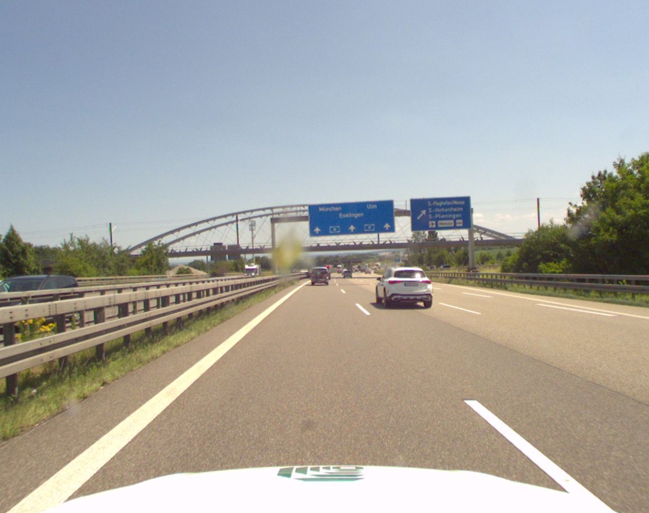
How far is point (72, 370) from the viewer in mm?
7609

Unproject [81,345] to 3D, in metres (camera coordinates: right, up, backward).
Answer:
(-3.47, -1.25, -7.44)

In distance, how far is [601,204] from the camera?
3243 centimetres

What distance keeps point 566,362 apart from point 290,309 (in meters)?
13.5

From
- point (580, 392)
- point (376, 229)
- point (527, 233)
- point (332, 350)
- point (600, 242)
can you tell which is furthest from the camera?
point (376, 229)

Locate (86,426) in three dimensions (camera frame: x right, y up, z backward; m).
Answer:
(-2.46, -1.73, -5.36)

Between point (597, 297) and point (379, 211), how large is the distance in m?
33.5

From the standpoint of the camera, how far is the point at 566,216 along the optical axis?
34520 mm

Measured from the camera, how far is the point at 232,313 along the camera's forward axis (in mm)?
18612

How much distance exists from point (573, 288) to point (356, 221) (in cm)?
3108

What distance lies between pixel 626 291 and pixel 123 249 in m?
62.0

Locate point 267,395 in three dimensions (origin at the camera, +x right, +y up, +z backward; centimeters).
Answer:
(-72, -172, -656)

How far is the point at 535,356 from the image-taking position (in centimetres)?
937

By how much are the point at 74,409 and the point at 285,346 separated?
17.5 feet

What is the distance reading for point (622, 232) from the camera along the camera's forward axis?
2928 cm

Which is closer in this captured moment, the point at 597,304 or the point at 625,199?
the point at 597,304

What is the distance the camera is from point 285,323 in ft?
51.3

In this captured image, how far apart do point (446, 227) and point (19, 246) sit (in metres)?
41.5

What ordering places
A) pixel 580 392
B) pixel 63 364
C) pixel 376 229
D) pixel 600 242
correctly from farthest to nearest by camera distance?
pixel 376 229, pixel 600 242, pixel 63 364, pixel 580 392

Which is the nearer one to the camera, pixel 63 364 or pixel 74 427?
pixel 74 427

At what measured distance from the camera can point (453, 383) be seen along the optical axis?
718 cm

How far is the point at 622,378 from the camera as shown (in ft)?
24.5

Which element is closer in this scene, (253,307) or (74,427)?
(74,427)
